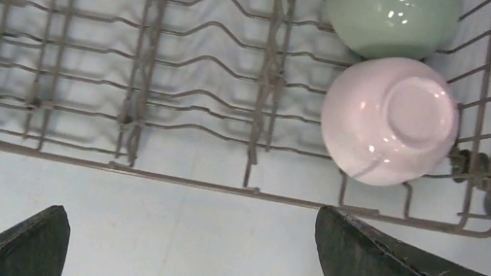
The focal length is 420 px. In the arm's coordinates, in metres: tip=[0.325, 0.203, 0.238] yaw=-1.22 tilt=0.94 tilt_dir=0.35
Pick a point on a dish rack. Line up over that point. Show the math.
Dish rack: pixel (147, 66)
Spot straight below the gripper: (194, 197)
Gap right in the image ≈ -0.042 m
Gap up in the image ≈ 0.119 m
Image right, in the arm's axes = (cos(yaw), sin(yaw)) = (cos(-1.22), sin(-1.22)) = (0.344, -0.939)
Image up, in the arm's axes = (-sin(yaw), cos(yaw)) = (0.939, 0.344)
Move = gap right × image right + gap up × image up = -0.042 × (0.344, -0.939) + 0.119 × (0.939, 0.344) = (0.097, 0.080) m
Goal = tip + move = (0.325, 0.203) + (0.097, 0.080) = (0.422, 0.283) m
Distance to move = √(0.097² + 0.080²) = 0.126 m
Lined up before moving (within 0.02 m)? 0.126 ≥ 0.02, so no
